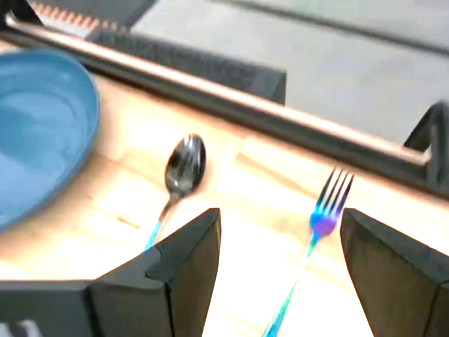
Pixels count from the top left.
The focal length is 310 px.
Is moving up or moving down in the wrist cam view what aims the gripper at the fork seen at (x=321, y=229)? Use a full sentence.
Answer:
As shown by the wrist cam, the gripper reaches the fork seen at (x=321, y=229) in aim by moving down.
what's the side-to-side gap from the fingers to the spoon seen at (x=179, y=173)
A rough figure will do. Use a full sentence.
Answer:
Seen from the wrist camera, the spoon seen at (x=179, y=173) is offset from the fingertips by 8 cm to the left.
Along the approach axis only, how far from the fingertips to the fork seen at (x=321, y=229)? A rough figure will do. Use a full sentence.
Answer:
Measured along the approach axis, the fingertips are short of the fork seen at (x=321, y=229) by 15 cm.
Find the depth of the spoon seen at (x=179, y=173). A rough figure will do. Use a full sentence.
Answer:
From the viewpoint of this photo, the spoon seen at (x=179, y=173) is 30 cm away.
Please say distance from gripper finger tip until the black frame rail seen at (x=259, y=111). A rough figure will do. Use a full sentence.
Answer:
Measured at the fingertips, my distance to the black frame rail seen at (x=259, y=111) is 24 cm.
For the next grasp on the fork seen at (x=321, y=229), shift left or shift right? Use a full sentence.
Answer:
To center on the fork seen at (x=321, y=229), the arm must translate right.
